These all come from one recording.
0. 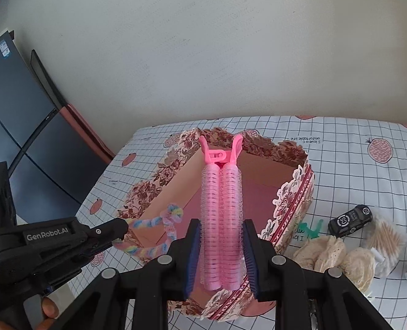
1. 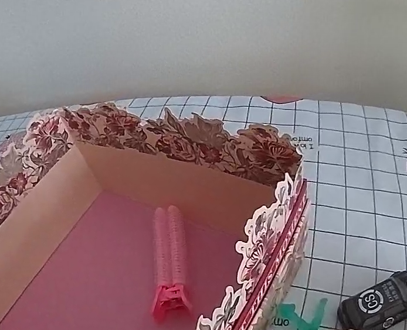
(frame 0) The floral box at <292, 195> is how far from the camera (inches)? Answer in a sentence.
It's about 7.7 in away.
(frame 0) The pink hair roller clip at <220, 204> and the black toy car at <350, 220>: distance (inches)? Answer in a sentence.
It's about 8.2 in.
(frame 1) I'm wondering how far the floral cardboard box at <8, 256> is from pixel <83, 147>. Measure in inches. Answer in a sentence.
My estimate is 5.0 in.
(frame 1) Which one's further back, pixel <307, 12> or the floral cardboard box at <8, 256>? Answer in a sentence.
My answer is pixel <307, 12>.
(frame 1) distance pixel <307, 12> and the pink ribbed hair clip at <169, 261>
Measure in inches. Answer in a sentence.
The distance is about 14.4 in.
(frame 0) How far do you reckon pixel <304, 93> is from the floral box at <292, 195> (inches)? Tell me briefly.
Close to 14.4 in.
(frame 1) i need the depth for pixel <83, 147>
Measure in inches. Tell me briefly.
Somewhere near 13.4 in.
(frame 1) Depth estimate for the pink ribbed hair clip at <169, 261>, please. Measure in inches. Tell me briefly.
About 11.0 in from the camera.
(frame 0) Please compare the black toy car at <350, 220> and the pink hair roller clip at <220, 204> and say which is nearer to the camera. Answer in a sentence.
The pink hair roller clip is nearer the lens.
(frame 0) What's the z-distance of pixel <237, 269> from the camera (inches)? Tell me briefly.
Roughly 4.2 in.
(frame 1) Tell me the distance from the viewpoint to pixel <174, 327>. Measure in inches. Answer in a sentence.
I'd say 10.0 in.
